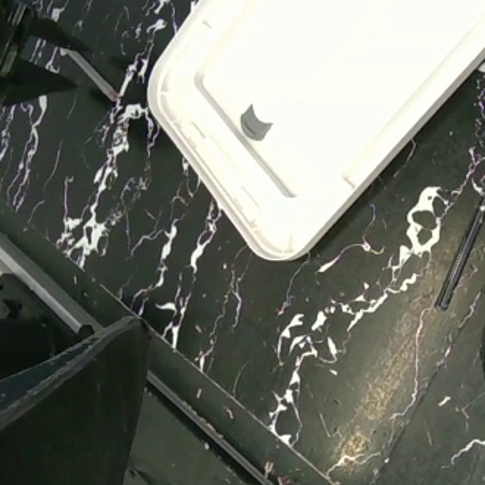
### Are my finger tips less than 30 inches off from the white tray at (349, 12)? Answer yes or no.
Yes

